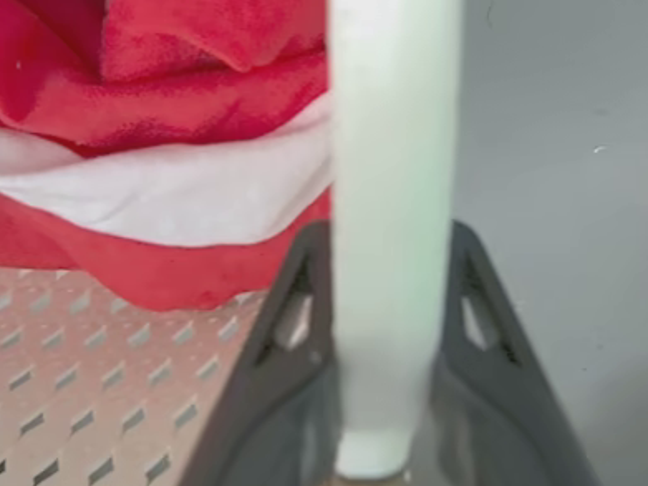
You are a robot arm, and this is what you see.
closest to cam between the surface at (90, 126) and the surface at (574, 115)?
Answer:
The surface at (90, 126), it seems.
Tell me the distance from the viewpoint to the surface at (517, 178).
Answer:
0.371 m, roughly.
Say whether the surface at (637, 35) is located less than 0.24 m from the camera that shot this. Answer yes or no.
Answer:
no
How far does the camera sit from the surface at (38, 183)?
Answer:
Depth: 0.176 m.
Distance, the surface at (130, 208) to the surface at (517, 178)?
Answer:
Roughly 0.232 m.
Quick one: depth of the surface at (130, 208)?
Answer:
Depth: 0.180 m.
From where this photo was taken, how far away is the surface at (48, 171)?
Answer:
0.175 m, roughly.
